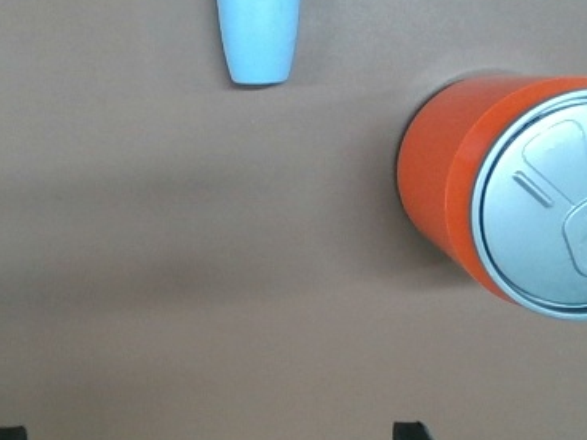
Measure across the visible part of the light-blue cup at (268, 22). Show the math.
Physical size ~ 6.8 cm
Opposite edges: (220, 22), (297, 22)
Apparent size = 297 - 220 = 77 px
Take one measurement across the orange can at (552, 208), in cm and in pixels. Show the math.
Physical size ~ 17.1 cm
Opposite edges: (550, 314), (555, 77)
Apparent size = sqrt((555 - 550)**2 + (314 - 77)**2) = 237 px
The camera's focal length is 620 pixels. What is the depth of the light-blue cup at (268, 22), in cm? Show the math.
Distance from the camera = focal length * physical size / apparent size = 620 * 6.8 / 77 = 54.8 cm
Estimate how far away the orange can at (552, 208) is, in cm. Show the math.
Distance from the camera = focal length * physical size / apparent size = 620 * 17.1 / 237 = 44.7 cm
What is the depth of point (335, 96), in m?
0.615
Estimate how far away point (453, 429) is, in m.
0.692
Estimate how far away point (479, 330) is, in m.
0.666
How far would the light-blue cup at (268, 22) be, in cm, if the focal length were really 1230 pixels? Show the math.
Distance from the camera = focal length * physical size / apparent size = 1230 * 6.8 / 77 = 108.6 cm
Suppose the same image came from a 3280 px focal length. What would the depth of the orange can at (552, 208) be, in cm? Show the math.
Distance from the camera = focal length * physical size / apparent size = 3280 * 17.1 / 237 = 236.7 cm
